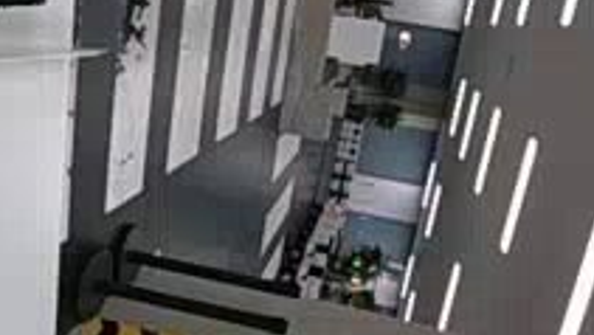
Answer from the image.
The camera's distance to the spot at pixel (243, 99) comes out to 4.88m.
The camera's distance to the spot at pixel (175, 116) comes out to 3.35m.
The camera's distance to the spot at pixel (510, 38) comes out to 8.72m.
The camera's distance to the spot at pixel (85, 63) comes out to 2.26m.
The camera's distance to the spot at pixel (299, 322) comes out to 3.02m.
